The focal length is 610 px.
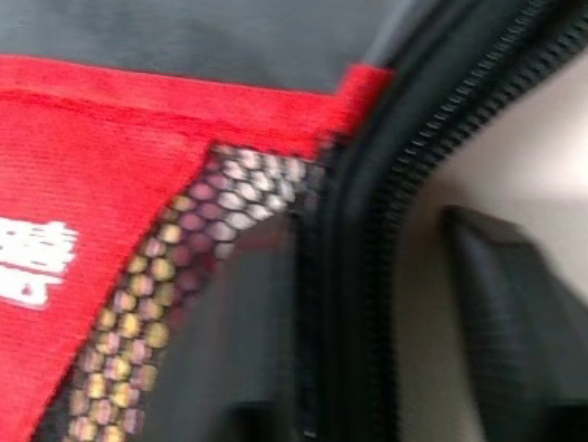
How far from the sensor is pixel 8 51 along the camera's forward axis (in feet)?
0.413

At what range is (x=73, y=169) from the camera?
109 mm

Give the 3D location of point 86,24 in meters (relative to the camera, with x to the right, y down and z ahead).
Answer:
(-0.042, -0.039, 0.120)

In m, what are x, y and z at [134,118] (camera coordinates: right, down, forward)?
(-0.028, -0.018, 0.109)

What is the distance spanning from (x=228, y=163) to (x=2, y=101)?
53 millimetres

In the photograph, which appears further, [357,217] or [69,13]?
[69,13]

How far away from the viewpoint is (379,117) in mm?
86

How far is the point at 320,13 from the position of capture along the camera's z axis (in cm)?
10.1

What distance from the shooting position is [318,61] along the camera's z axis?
3.94 inches

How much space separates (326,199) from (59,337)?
0.164 ft

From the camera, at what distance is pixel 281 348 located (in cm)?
6.8

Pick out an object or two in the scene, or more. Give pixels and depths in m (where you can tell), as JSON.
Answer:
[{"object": "zipper", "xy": [487, 55], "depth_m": 0.081}, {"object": "mesh pocket", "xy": [154, 349]}]

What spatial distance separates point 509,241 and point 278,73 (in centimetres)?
4.7

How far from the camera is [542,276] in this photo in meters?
0.075

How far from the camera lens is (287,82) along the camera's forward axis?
0.334ft

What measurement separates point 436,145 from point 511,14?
0.066 feet
